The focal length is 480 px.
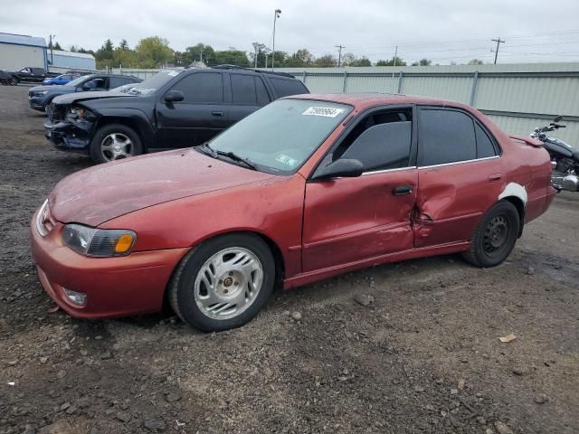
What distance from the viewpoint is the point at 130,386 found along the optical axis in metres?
2.54

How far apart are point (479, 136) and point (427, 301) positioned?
1655 millimetres

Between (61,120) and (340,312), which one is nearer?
(340,312)

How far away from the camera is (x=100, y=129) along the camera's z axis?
744 cm

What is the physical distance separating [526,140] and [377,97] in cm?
210

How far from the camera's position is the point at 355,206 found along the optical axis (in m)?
3.52

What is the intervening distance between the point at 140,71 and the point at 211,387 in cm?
3688

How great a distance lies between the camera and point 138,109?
24.6 ft

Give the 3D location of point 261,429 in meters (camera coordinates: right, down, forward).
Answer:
(-0.13, 1.03, 2.32)

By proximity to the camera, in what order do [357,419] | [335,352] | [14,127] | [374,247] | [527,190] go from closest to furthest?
[357,419], [335,352], [374,247], [527,190], [14,127]

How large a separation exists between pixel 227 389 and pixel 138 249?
0.93 meters

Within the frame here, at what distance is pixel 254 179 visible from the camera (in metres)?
3.23

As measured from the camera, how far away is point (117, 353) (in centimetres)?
282

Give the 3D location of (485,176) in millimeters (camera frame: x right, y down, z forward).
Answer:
(1755, -361, 4285)

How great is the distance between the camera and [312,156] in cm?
340

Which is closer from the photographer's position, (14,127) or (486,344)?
(486,344)

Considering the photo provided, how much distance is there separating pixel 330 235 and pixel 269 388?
47.7 inches

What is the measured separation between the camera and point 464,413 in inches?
99.0

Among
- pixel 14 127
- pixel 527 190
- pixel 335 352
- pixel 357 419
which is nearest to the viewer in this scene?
pixel 357 419

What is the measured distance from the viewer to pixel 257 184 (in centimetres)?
316

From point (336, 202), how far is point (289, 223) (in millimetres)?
419

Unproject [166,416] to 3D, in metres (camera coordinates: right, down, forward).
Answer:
(-0.60, 0.98, 2.35)

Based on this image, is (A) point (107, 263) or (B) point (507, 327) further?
(B) point (507, 327)
